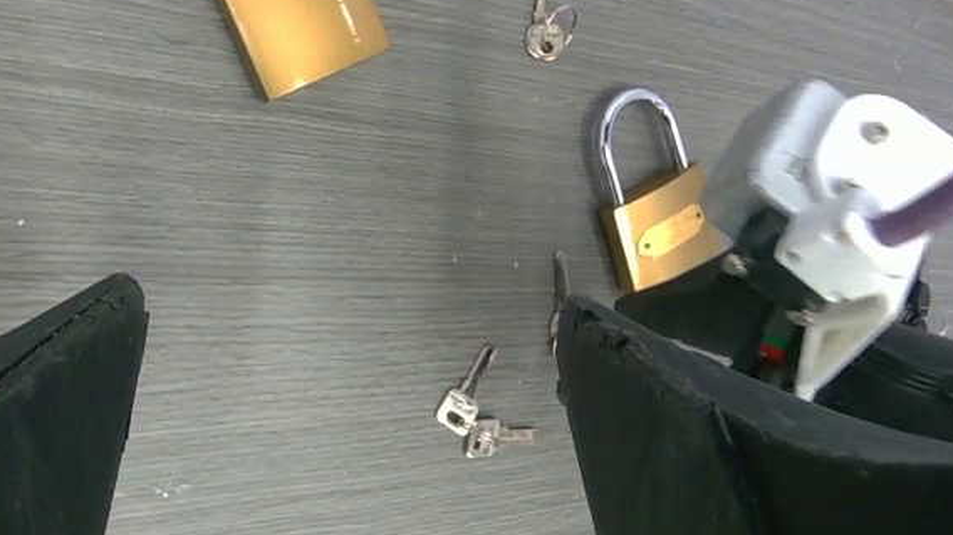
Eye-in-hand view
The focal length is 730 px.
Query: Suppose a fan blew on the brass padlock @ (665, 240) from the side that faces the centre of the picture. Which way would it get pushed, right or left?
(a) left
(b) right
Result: (b) right
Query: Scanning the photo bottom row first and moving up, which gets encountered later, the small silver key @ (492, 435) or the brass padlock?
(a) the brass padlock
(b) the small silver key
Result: (a) the brass padlock
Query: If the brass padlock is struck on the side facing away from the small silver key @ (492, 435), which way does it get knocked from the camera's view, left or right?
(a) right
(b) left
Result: (b) left
